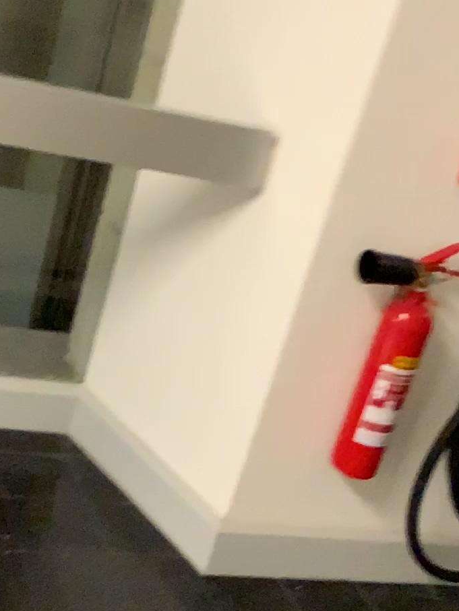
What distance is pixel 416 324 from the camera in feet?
7.30

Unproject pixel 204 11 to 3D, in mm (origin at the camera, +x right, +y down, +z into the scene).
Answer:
(-57, -647, 2376)

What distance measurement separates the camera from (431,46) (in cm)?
206

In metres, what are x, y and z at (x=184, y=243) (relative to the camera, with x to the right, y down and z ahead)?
(-0.10, -0.14, 2.46)

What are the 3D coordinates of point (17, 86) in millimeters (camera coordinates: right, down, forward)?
(-398, -411, 1998)

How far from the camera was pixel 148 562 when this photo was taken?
2.38 m

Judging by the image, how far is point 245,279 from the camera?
2314 mm

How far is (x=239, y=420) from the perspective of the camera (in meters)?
2.32

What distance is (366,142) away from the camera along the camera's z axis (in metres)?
2.09

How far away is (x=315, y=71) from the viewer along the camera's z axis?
2150 millimetres

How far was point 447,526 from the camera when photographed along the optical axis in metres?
2.62

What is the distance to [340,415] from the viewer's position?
2.35 metres
